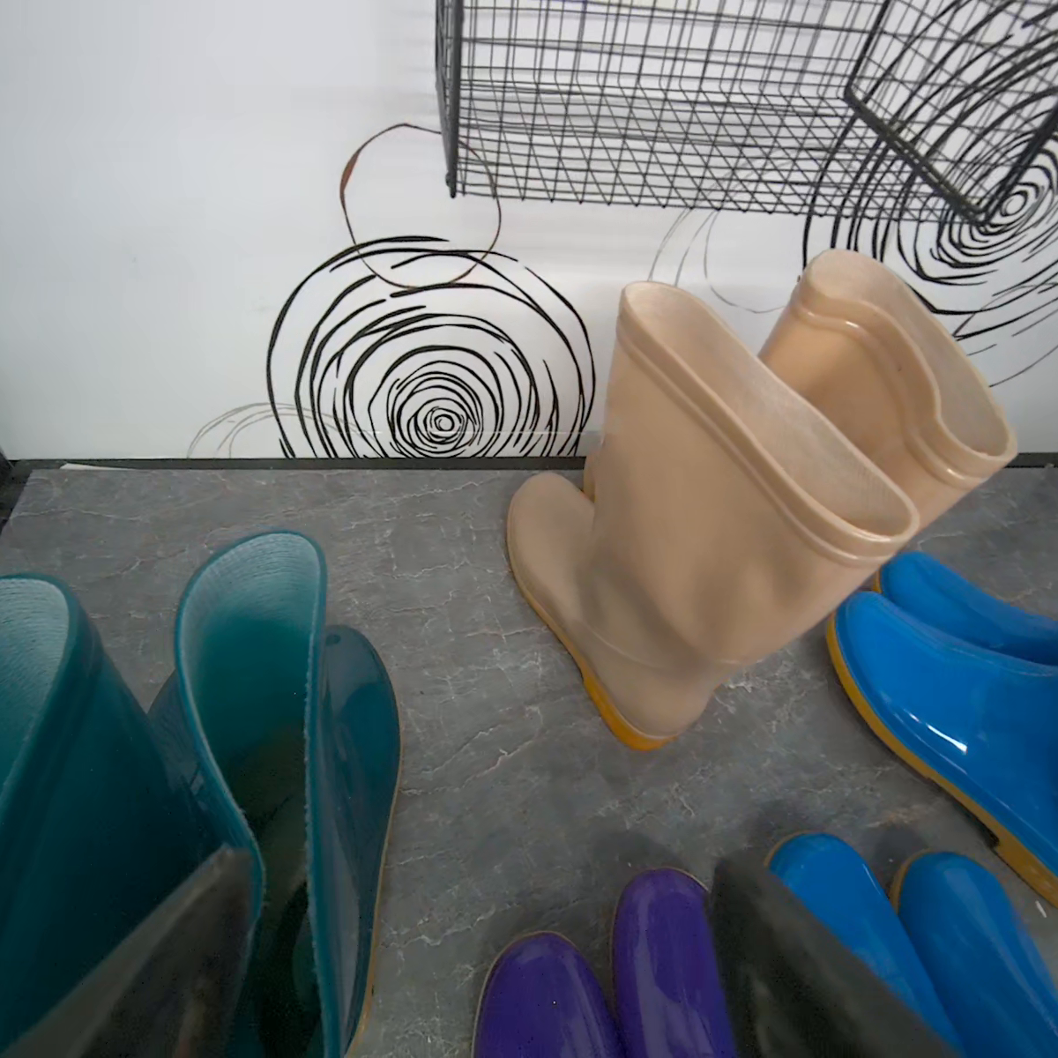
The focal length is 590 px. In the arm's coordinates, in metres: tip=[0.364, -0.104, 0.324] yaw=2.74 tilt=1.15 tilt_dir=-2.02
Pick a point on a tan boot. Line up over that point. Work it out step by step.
Tan boot: pixel (744, 516)
Where the gripper would land: (426, 996)
Error right in the image ≈ 0.124 m
Error up in the image ≈ 0.148 m
Image right, in the arm's axes = (cos(yaw), sin(yaw)) = (cos(2.74), sin(2.74)) = (-0.920, 0.391)
Image up, in the arm's axes = (-sin(yaw), cos(yaw)) = (-0.391, -0.920)
Move = error right × image right + error up × image up = 0.124 × (-0.920, 0.391) + 0.148 × (-0.391, -0.920) = (-0.172, -0.088) m
Goal = tip + move = (0.364, -0.104) + (-0.172, -0.088) = (0.192, -0.192) m
Length of the move = √((-0.172)² + (-0.088)²) = 0.193 m
Already lined up (within 0.02 m)? 0.193 ≥ 0.02, so no
